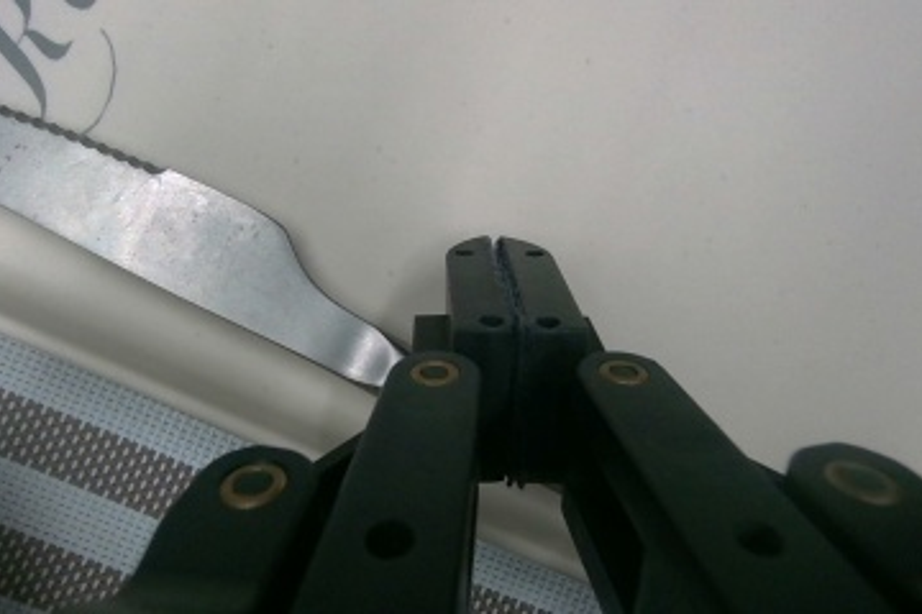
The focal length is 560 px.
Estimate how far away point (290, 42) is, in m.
0.11
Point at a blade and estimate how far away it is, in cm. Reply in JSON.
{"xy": [183, 236], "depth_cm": 10.5}
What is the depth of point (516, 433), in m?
0.08
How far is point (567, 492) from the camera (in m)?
0.08
